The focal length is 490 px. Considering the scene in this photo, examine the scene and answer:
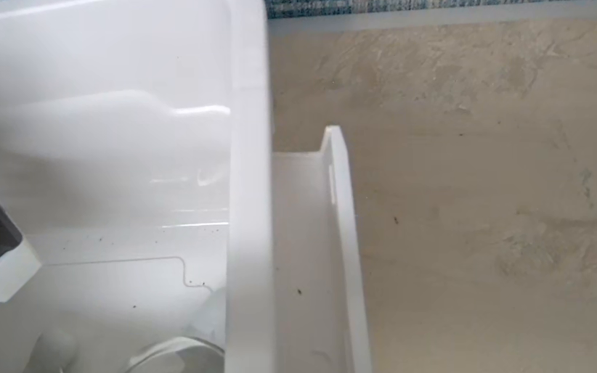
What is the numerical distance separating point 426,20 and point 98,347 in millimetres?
335

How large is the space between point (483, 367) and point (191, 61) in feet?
0.703

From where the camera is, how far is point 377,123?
0.366 meters

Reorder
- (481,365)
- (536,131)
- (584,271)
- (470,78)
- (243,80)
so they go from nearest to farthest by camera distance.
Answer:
(243,80) < (481,365) < (584,271) < (536,131) < (470,78)

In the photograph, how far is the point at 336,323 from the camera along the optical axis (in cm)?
15.3

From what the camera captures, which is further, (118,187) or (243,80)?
(118,187)

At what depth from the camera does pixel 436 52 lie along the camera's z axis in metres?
0.392

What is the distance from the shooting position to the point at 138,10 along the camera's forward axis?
199 millimetres

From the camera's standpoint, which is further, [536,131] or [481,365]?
[536,131]

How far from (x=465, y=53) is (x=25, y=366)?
0.369 metres

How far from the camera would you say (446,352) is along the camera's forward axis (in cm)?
28.8

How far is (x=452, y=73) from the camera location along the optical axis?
0.381 m

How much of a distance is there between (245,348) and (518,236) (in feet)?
0.785

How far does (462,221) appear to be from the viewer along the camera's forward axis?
325 mm

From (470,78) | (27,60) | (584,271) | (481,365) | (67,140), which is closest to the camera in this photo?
(27,60)

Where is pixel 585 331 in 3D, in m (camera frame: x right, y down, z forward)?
(0.147, 0.072, 0.290)

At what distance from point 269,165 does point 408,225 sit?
0.194m

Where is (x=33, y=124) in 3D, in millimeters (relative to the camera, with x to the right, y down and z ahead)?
(-145, -32, 246)

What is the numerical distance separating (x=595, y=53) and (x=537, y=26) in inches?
1.63

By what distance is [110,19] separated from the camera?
20.1cm

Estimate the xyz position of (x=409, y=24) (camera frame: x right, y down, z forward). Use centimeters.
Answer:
(8.5, -12.2, 41.5)

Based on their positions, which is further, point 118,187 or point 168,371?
point 118,187

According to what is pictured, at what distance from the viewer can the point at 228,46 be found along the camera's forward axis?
20.8 centimetres
